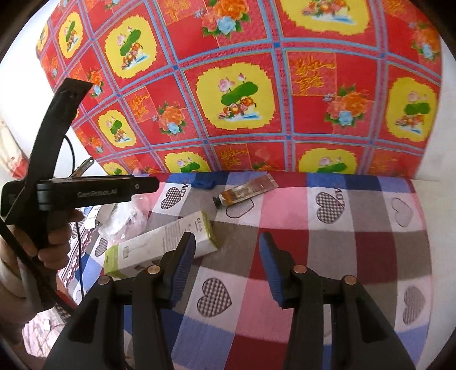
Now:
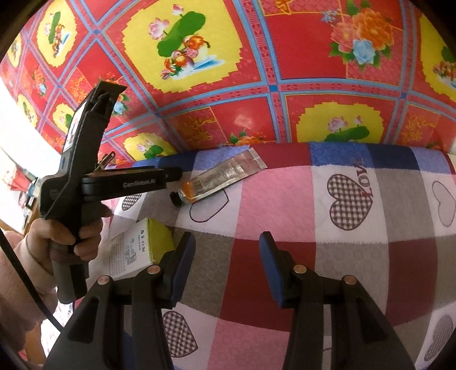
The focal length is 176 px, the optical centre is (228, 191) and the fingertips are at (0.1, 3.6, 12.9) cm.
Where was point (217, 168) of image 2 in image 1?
[246, 184]
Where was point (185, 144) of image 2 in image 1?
[220, 165]
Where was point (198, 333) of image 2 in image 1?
[232, 291]
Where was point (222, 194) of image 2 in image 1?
[249, 201]
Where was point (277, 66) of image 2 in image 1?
[293, 124]
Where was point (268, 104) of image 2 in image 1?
[283, 146]
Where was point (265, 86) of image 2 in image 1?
[284, 135]
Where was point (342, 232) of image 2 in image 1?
[324, 224]
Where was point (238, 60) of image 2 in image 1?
[271, 118]
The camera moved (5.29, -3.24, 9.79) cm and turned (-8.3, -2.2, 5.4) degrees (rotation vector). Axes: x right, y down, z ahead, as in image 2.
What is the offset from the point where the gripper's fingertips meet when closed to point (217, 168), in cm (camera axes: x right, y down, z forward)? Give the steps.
Match in image 1: (246, 184)
Lens distortion: small
Corrected for the turn = (246, 184) rotated by (8.3, 2.2, -5.4) degrees = (251, 156)
Shift in x = 251 - 217 = 34 px
Pixels from centre = 251 - 228 = 23 px
Depth = (focal length * move right - pixels from centre * move ahead) / shift = (176 * 5.29 - 23 * 9.79) / 34 = (931.04 - 225.17) / 34 = 705.87 / 34 = 20.8 cm
Right of the camera = (x - centre x) * depth / focal length = (217 - 228) * 20.8 / 176 = -1.3 cm
Down from the camera = (y - centre y) * depth / focal length = (168 - 191) * 20.8 / 176 = -2.7 cm
From the fingertips = (right, down, depth) - fingertips = (-1.3, -2.7, 20.8) - (0.1, 3.6, 12.9) = (-1.4, -6.3, 7.9) cm
Would closing now pinch that exact spot? no
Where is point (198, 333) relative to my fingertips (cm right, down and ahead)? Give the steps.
Match in image 1: (232, 291)
Lens distortion: too large to triangulate
Estimated depth: about 12.2 cm
Right of the camera: about -2.8 cm
Down from the camera: about 13.2 cm
From the fingertips = (right, down, depth) - fingertips = (-2.8, 13.2, 12.2) - (0.1, 3.6, 12.9) = (-2.9, 9.6, -0.7) cm
Would closing now pinch that exact spot? no
